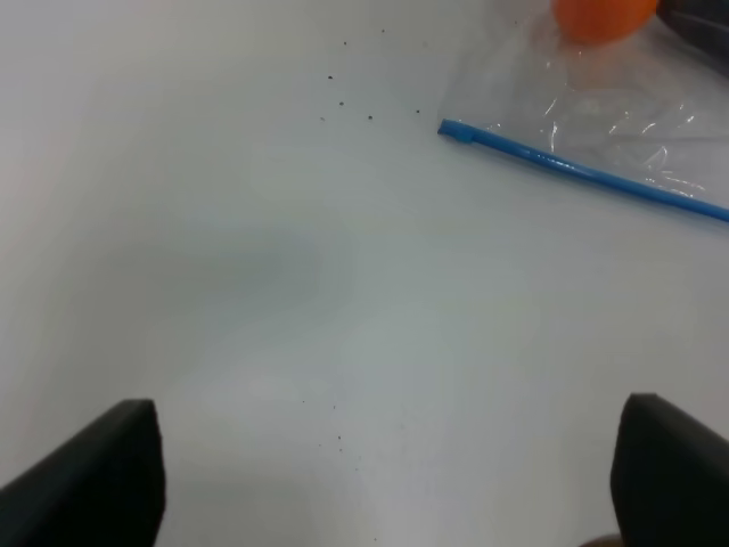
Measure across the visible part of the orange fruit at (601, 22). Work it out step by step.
True span ≈ 6.6 cm
Edges: (557, 22), (646, 22)
Apparent span = 646 - 557 = 89 px
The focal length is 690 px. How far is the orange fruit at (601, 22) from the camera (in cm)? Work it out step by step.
Distance = focal length * true span / apparent span = 690 * 6.6 / 89 = 51.2 cm
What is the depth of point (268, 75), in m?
0.52
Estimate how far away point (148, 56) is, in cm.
53.1
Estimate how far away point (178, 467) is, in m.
0.36
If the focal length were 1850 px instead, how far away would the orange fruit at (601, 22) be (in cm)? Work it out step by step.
Distance = focal length * true span / apparent span = 1850 * 6.6 / 89 = 137.2 cm
